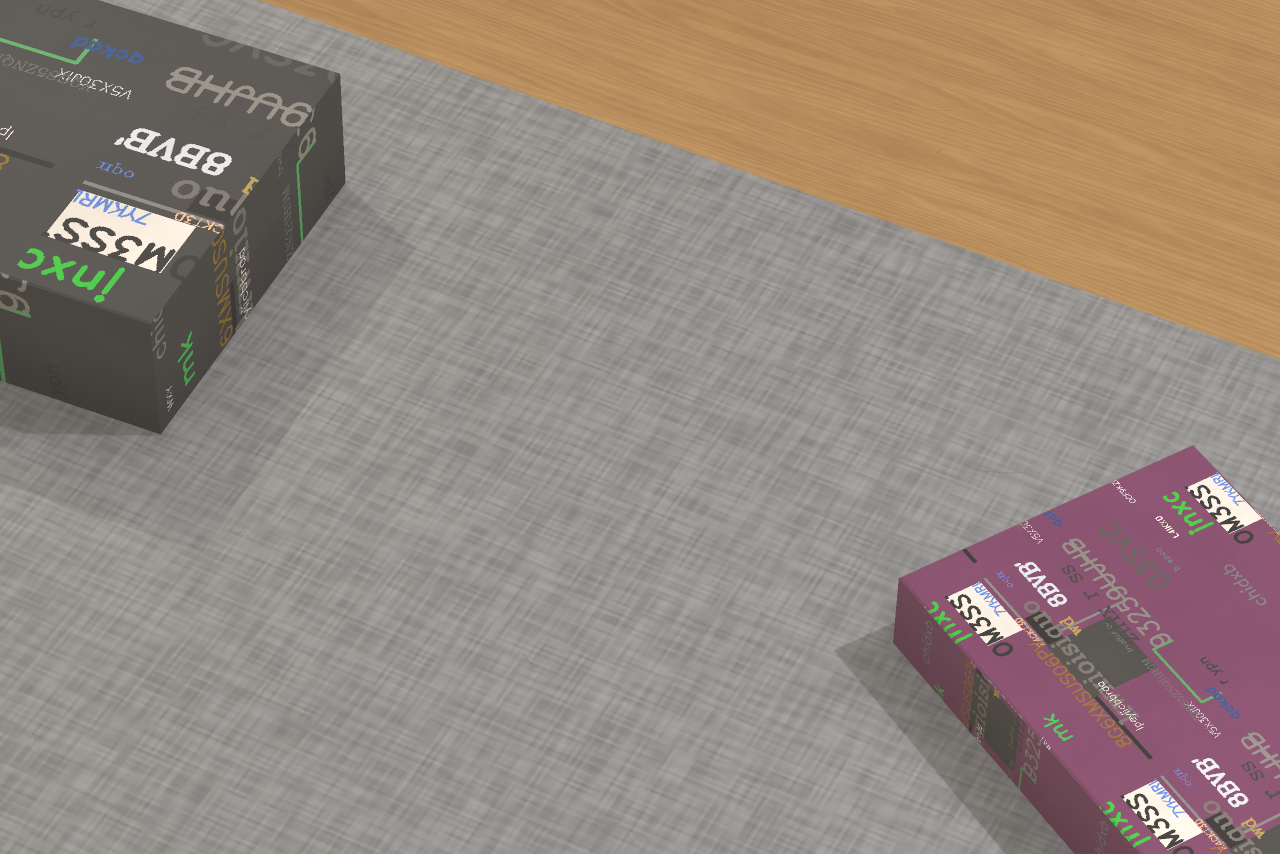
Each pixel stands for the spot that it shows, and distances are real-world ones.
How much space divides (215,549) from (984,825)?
29.7cm

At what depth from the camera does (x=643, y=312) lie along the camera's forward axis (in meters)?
1.553

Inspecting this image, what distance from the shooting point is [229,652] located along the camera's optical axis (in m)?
1.429

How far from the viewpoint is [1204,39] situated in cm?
290.5

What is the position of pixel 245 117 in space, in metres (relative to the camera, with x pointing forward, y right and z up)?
(1.541, -0.150, 0.117)

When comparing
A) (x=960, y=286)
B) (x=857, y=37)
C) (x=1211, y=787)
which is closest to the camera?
(x=1211, y=787)

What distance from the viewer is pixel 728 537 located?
4.828ft

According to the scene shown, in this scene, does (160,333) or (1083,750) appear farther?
(160,333)

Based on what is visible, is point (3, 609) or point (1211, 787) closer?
point (1211, 787)

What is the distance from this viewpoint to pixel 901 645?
4.693 feet

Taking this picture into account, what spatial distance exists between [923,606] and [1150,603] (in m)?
0.079

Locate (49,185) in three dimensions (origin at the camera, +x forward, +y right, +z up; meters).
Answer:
(1.512, -0.220, 0.090)

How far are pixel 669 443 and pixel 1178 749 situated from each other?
0.246m

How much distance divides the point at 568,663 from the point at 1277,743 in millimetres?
249

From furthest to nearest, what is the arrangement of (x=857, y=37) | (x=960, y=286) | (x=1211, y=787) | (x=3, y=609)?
(x=857, y=37), (x=960, y=286), (x=3, y=609), (x=1211, y=787)

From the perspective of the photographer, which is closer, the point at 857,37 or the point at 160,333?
the point at 160,333

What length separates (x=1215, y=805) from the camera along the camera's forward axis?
1.341 meters

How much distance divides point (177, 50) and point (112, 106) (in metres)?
0.040

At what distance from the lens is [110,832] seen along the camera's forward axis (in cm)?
137.2

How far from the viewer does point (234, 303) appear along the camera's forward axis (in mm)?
1531

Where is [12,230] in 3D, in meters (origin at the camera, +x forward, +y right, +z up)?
(1.495, -0.231, 0.072)

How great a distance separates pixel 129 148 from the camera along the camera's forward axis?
1528mm

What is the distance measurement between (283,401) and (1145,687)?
0.349 meters
